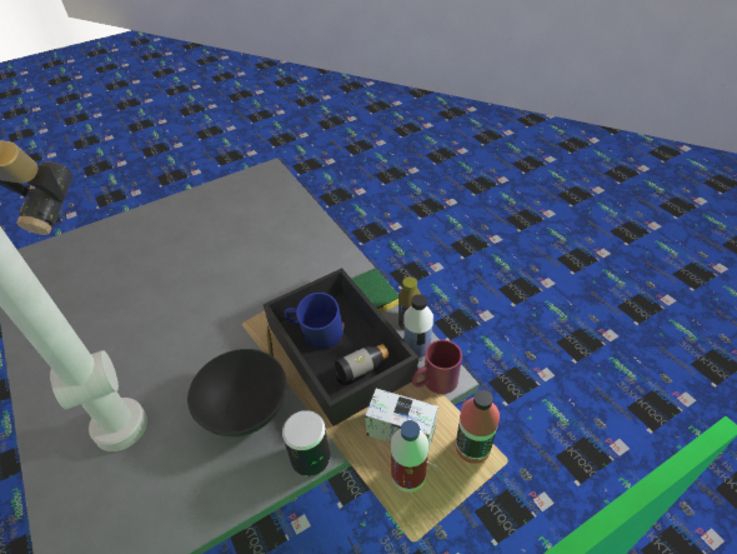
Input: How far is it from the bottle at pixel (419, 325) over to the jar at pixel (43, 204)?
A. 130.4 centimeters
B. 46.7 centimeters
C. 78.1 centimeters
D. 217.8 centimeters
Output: C. 78.1 centimeters
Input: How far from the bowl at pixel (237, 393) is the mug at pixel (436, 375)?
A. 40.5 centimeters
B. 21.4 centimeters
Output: A. 40.5 centimeters
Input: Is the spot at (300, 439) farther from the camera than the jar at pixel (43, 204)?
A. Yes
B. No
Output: B. No
